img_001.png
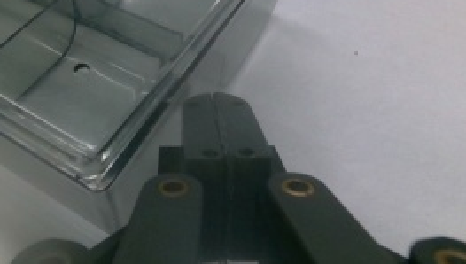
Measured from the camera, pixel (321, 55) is 16.3 cm away.
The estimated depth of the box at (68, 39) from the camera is 14.2 cm.
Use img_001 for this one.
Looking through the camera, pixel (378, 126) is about 14.8 cm away.
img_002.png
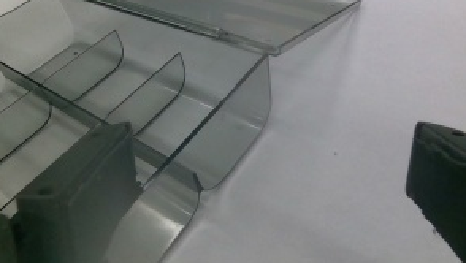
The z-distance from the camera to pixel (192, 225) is 15.6 cm.
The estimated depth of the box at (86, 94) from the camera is 22.6 cm.
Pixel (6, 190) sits 18.4 cm from the camera.
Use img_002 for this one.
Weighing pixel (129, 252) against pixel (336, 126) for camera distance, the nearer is pixel (129, 252).
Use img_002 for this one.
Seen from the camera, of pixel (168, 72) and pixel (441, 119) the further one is pixel (168, 72).
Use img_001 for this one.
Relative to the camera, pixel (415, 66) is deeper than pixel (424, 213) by 3.5 cm.
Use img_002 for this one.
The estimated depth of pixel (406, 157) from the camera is 16.1 cm.
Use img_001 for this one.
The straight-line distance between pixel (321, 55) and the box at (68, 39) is 10.3 cm.
